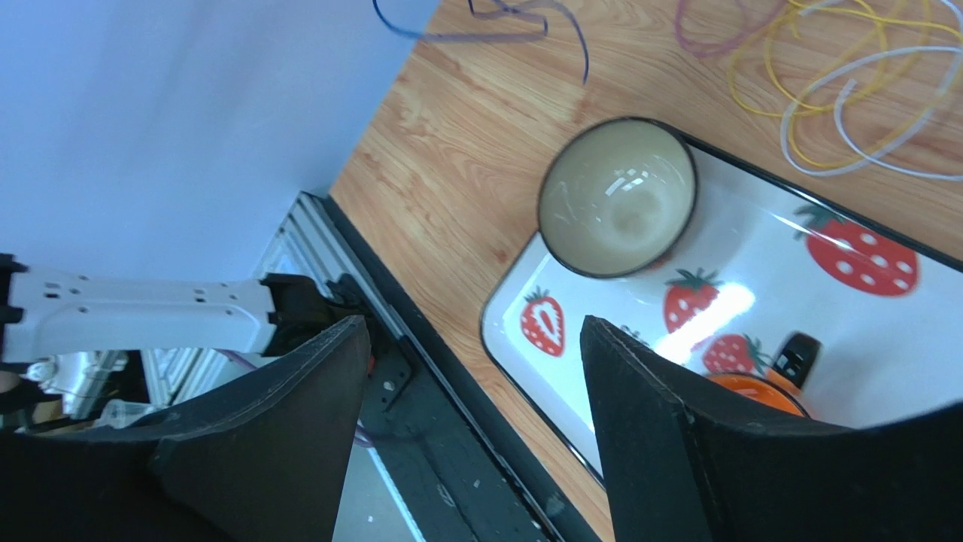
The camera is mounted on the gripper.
To reach the grey ceramic bowl @ (620, 185), the white strawberry tray @ (777, 269) would have to move horizontally in the image, toward the left.
With respect to the orange mug, the fingertips show up on the left side of the frame.
In terms of distance from the viewer, the orange mug is, compared with the grey ceramic bowl @ (620, 185), closer.
The answer for where the grey ceramic bowl @ (620, 185) is vertically in the image relative to the white strawberry tray @ (777, 269) is up.
